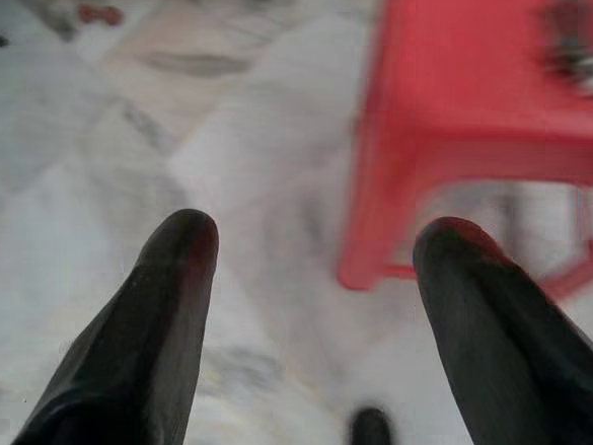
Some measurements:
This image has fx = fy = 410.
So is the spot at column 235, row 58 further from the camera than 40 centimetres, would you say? yes
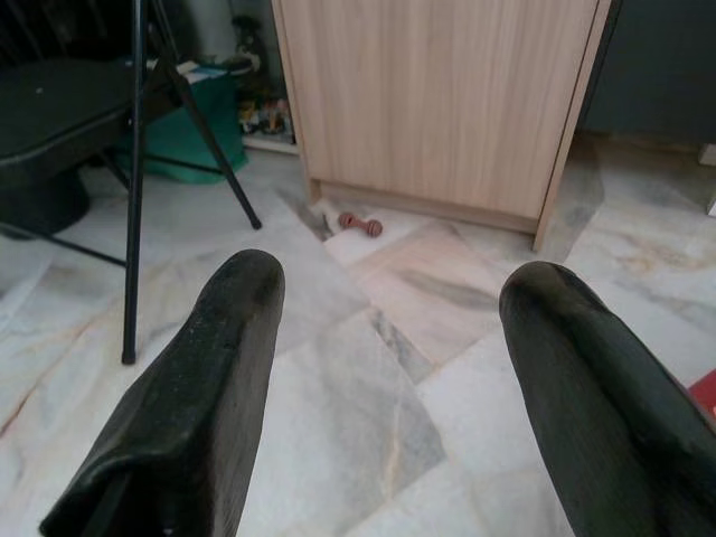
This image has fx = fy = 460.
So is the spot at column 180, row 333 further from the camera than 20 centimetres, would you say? no
